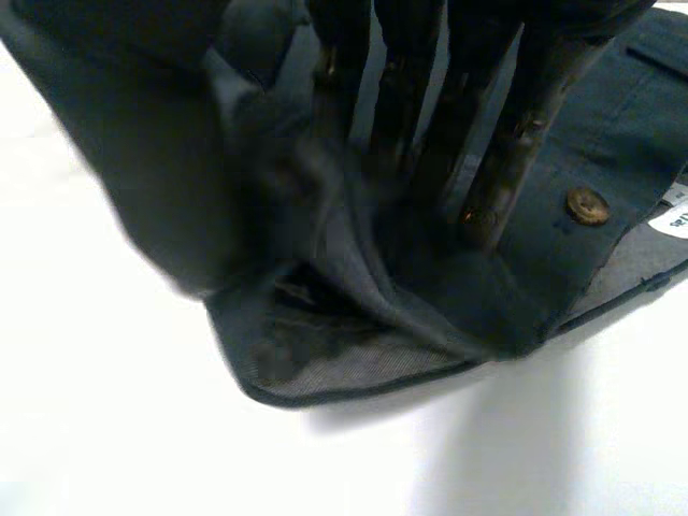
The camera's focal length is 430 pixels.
The image puts pixel column 484, row 459 at a depth of 5.5 inches.
From where the picture was taken, pixel column 280, row 477 is about 5.7 inches away.
The distance from the camera to pixel column 66, row 345 exceeds that to pixel column 447, row 430 by 1.5 inches.
The image puts pixel column 568, row 433 at a depth of 5.5 inches.
Measured from the camera, pixel column 295, row 443 is 5.9 inches away.
